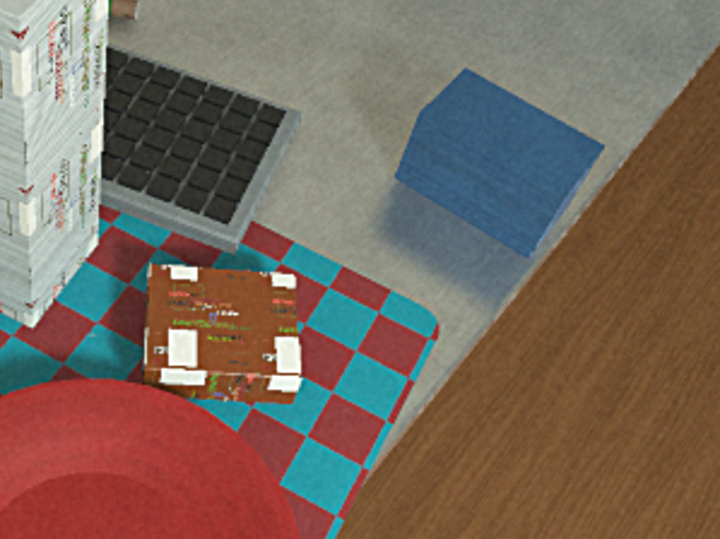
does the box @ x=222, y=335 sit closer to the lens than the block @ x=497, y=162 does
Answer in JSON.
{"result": true}

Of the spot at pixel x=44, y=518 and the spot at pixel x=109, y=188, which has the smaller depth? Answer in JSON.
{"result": "spot at pixel x=44, y=518"}

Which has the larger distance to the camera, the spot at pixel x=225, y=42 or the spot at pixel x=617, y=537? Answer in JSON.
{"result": "spot at pixel x=617, y=537"}

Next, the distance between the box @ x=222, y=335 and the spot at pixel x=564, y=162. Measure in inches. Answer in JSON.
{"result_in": 9.6}

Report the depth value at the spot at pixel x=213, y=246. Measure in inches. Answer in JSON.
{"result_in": 22.7}

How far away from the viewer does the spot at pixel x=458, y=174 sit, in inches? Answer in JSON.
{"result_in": 24.7}

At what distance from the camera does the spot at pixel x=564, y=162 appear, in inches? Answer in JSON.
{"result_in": 24.2}

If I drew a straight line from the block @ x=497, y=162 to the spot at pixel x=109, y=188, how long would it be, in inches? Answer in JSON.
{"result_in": 9.3}

